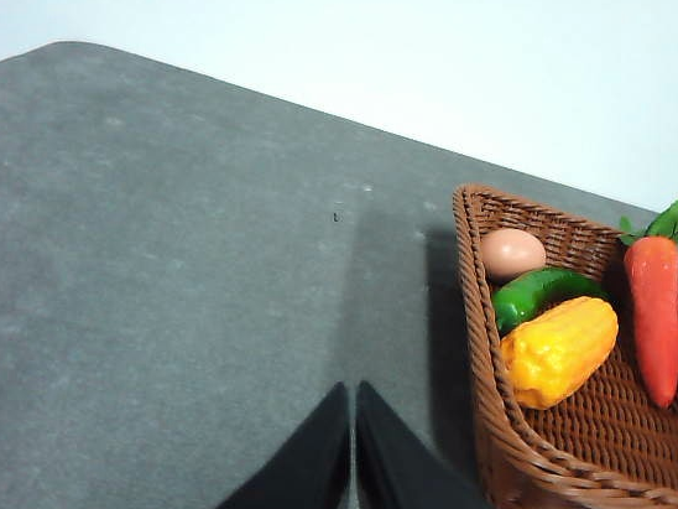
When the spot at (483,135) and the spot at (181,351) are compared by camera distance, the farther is the spot at (483,135).
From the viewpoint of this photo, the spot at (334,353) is 0.334 meters away.
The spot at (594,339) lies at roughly 0.322 meters from the camera.
